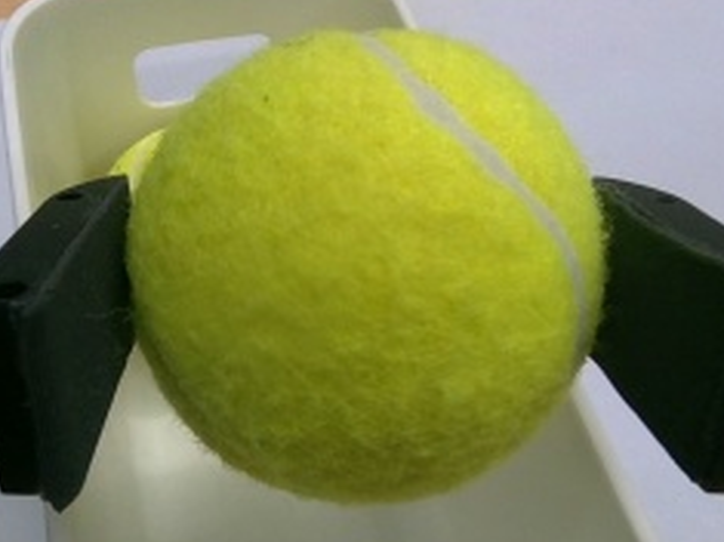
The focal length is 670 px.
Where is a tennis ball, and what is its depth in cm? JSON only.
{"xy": [362, 266], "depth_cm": 6.3}
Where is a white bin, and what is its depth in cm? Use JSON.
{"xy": [66, 56], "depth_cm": 17.7}
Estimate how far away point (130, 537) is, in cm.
19.4
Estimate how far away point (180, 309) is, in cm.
7.3
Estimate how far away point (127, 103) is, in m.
0.199
